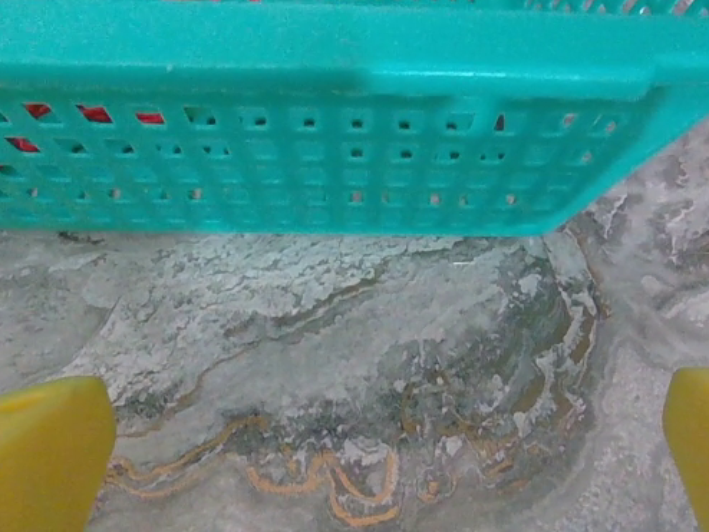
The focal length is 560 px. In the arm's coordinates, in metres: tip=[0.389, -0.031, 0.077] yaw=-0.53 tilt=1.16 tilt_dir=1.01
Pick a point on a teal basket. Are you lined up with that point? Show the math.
Teal basket: at (517, 138)
Going straight down, the gripper lands at: (377, 489)
Error right in the image ~ 0.028 m
Error up in the image ~ 0.053 m
Image right, in the arm's axes = (cos(yaw), sin(yaw)) = (cos(-0.53), sin(-0.53)) = (0.863, -0.506)
Image up, in the arm's axes = (-sin(yaw), cos(yaw)) = (0.506, 0.863)
Move = error right * image right + error up * image up = 0.028 * (0.863, -0.506) + 0.053 * (0.506, 0.863) = (0.051, 0.032) m
Target = tip + move = (0.389, -0.031) + (0.051, 0.032) = (0.440, 0.001) m
Length of the move = sqrt(0.051**2 + 0.032**2) = 0.060 m
Lined up (within 0.02 m)? 0.060 >= 0.02, so no
